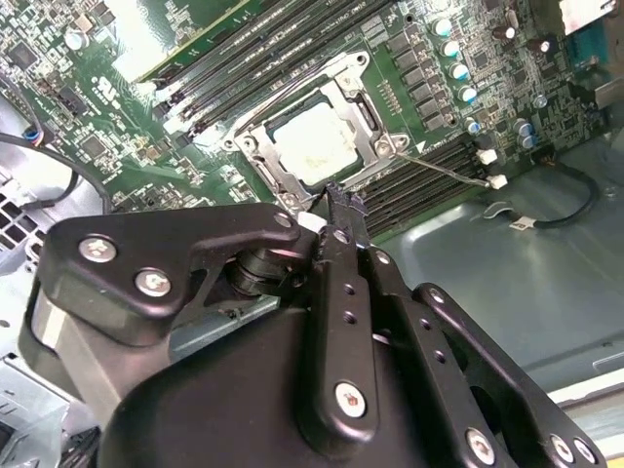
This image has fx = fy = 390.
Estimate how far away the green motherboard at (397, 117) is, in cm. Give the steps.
True size ≈ 34.1 cm
Opposite edges: (40, 117), (601, 117)
Size in pixels = 601 - 40 = 561 px
Depth = focal length * true size / size in pixels = 390 * 34.1 / 561 = 23.7 cm
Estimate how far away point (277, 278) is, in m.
0.112
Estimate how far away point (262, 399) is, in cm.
6.3
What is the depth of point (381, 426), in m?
0.068
